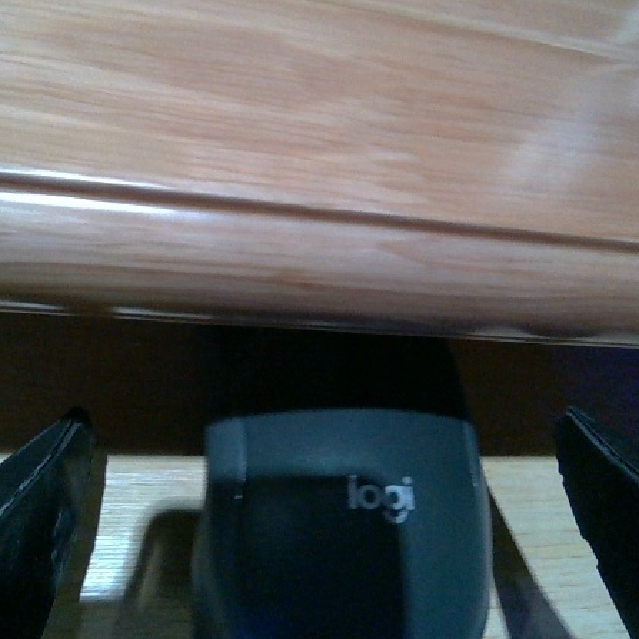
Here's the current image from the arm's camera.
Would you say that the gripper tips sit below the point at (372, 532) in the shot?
no

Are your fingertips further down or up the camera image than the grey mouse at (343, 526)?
up

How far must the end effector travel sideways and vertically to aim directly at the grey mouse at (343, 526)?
0.4 cm to the right; 0.6 cm down

